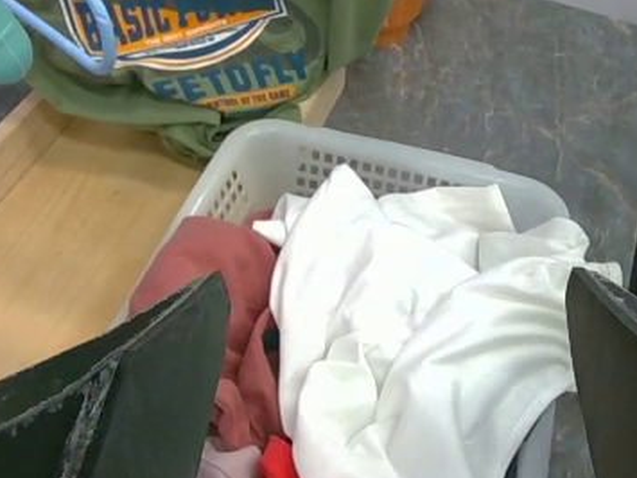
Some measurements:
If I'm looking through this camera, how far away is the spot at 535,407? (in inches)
15.8
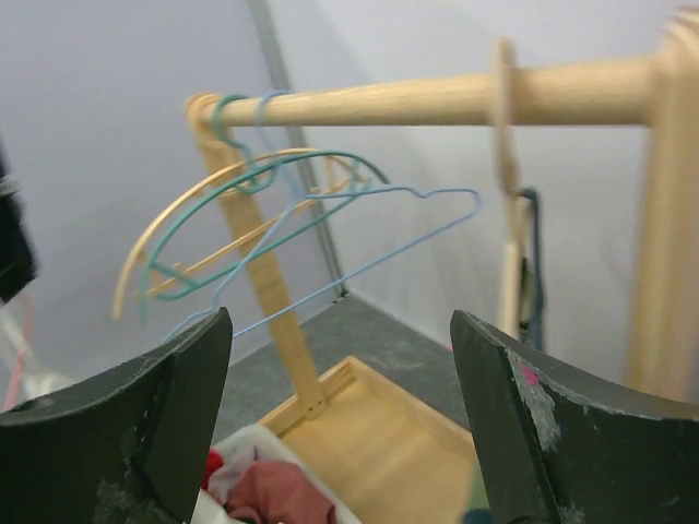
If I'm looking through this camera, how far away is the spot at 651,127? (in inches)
6.5
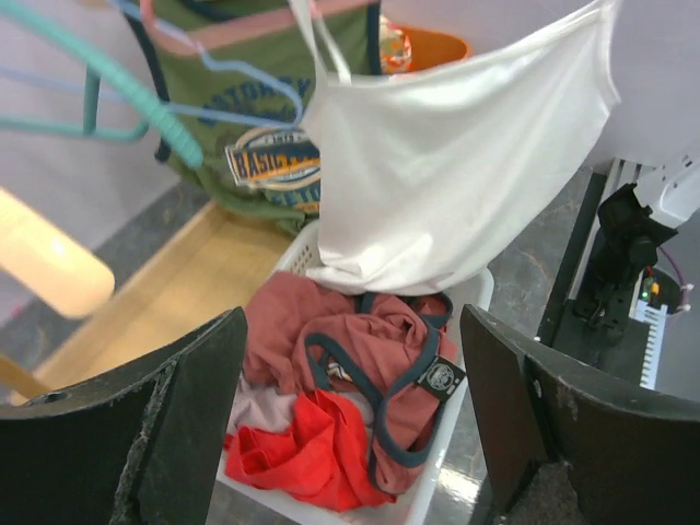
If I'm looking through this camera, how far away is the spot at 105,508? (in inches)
2.8
